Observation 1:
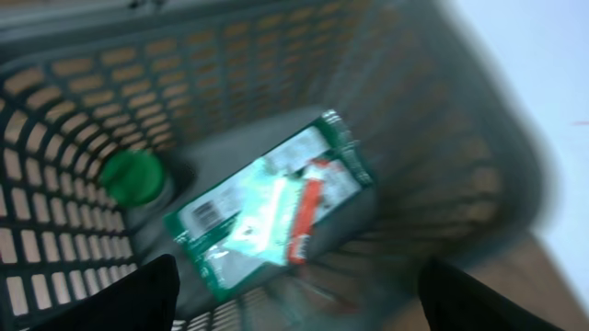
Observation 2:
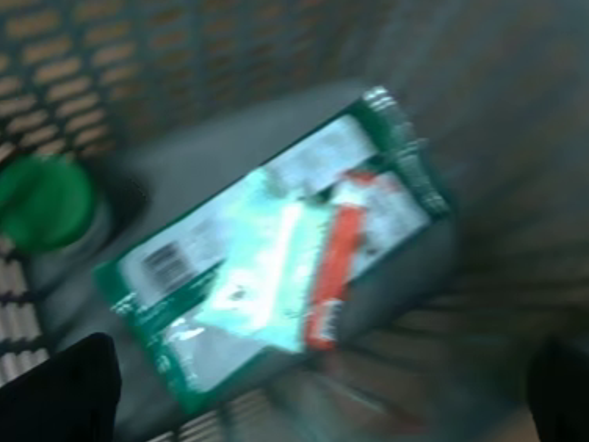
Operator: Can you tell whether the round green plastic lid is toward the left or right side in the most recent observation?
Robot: Left
